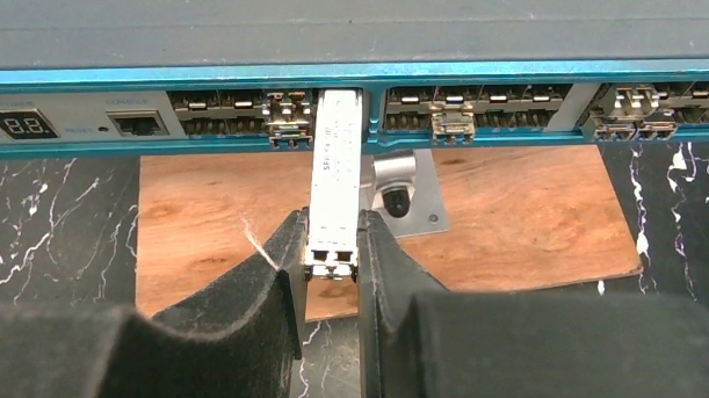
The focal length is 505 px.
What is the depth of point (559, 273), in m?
0.443
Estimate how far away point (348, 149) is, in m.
0.139
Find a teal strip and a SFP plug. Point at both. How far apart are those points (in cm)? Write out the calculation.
Teal strip: pixel (99, 75), depth ≈ 13.9 cm
SFP plug: pixel (339, 145), depth ≈ 13.9 cm
Gap in the image plane ≈ 6.9 cm
Depth gap = 13.9 - 13.9 = 0.0 cm
Distance = √(gap in the image plane² + depth gap²) = √(6.9² + 0.0²) = 6.9 cm
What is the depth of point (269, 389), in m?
0.073
